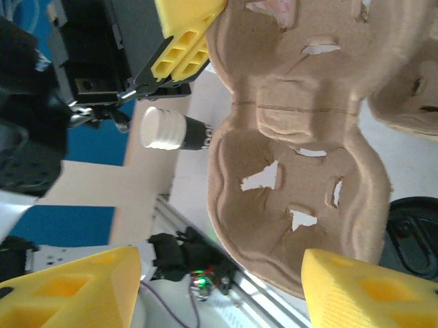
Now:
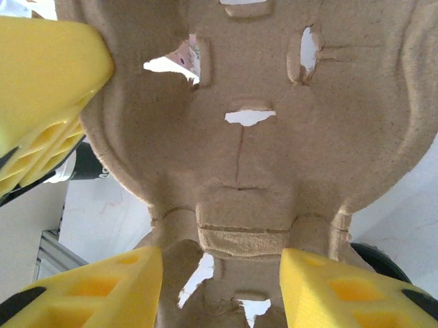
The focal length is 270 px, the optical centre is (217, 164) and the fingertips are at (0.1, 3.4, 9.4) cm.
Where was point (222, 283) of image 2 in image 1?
[281, 195]
